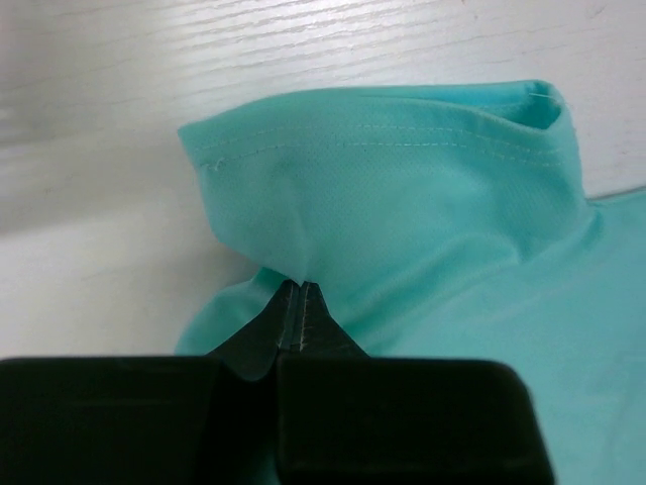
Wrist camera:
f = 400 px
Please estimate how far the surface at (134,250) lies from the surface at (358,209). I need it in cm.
9.2cm.
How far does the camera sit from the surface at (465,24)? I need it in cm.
14.0cm.
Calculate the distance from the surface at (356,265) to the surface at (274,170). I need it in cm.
5.1cm.
